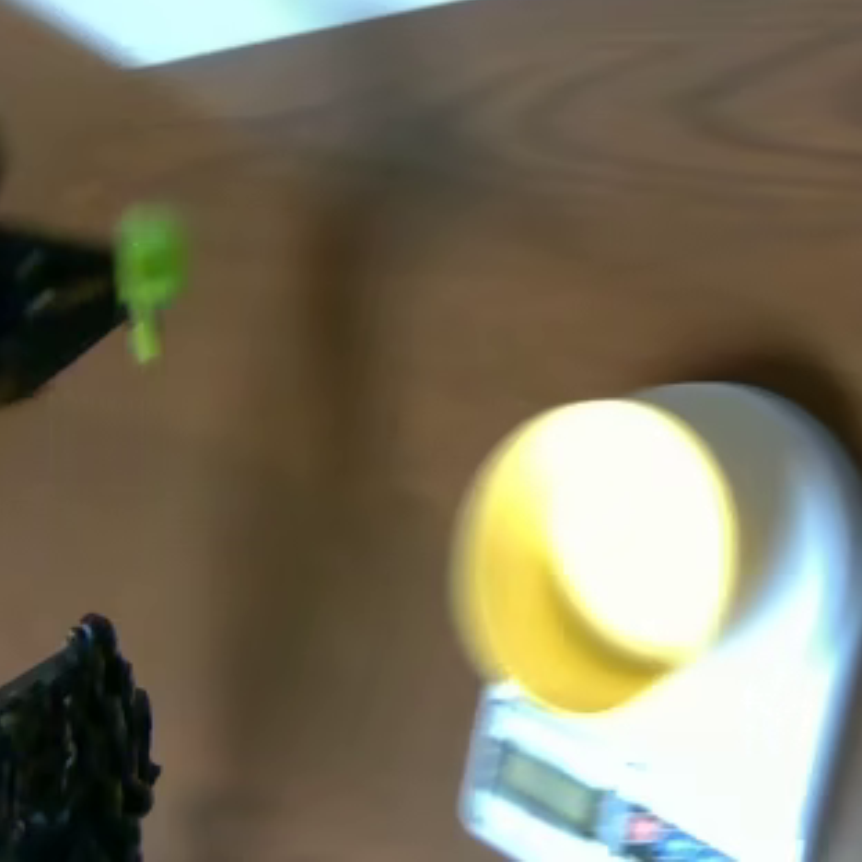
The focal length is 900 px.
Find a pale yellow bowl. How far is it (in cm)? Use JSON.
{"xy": [598, 548], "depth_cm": 37.8}
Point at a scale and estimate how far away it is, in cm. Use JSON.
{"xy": [678, 777], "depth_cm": 35.3}
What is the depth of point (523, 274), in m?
0.517
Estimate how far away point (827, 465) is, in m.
0.352
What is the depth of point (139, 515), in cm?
67.2
